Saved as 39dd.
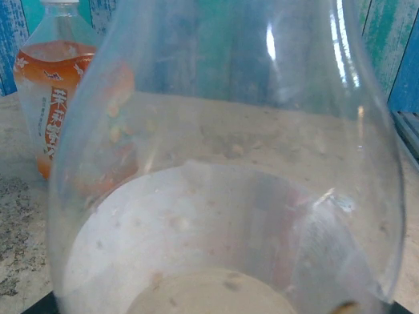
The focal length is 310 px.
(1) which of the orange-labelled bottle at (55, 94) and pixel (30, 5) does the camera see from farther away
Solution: pixel (30, 5)
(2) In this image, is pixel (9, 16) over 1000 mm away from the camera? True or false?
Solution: false
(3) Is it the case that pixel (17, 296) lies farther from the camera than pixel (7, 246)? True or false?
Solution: false
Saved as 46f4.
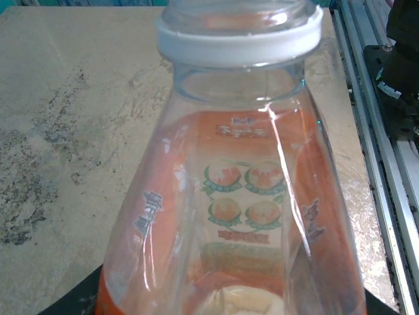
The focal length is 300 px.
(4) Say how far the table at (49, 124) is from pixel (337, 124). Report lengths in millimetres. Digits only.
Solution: 408
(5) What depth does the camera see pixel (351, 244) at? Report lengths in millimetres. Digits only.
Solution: 294
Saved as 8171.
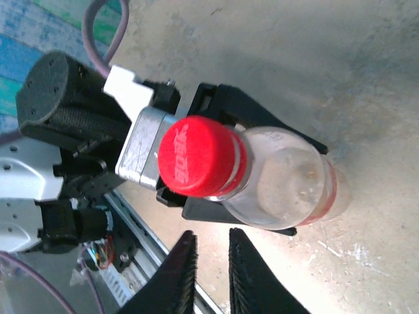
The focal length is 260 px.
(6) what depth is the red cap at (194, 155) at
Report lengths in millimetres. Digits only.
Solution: 88
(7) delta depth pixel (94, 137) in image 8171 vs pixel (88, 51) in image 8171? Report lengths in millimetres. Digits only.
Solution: 41
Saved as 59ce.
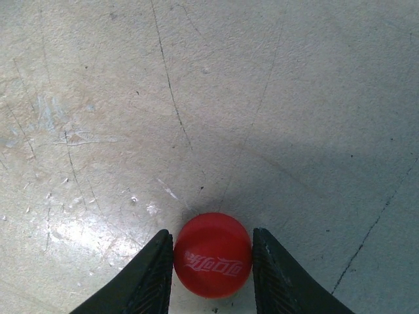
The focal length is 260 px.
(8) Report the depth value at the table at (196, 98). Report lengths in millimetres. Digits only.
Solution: 102
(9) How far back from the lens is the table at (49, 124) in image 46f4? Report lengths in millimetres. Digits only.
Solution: 432
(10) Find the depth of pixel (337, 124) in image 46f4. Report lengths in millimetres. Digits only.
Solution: 394
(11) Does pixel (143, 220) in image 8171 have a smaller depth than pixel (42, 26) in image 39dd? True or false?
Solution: false
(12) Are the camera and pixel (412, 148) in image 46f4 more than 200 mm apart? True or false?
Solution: true
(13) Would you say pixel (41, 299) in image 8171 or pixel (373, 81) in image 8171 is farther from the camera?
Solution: pixel (41, 299) in image 8171
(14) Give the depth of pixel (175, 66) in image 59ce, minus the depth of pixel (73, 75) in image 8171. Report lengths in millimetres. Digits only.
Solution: -73
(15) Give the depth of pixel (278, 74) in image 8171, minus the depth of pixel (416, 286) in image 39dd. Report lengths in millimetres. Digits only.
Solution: 91
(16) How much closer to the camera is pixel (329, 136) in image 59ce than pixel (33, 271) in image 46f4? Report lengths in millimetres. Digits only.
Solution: 205
